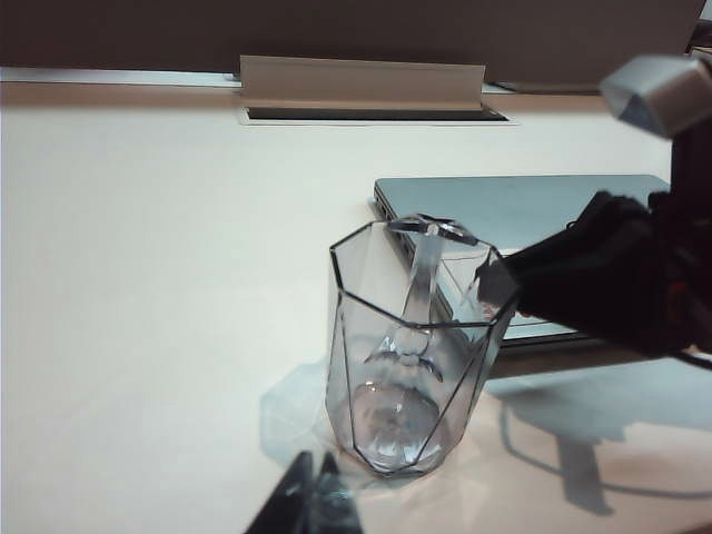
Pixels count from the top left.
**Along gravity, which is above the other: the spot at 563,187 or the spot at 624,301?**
The spot at 624,301 is higher.

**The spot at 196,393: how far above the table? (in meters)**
Its height is 0.000m.

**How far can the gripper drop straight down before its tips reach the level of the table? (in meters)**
The tips are 0.135m up.

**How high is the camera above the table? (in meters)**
It's 0.220m up.

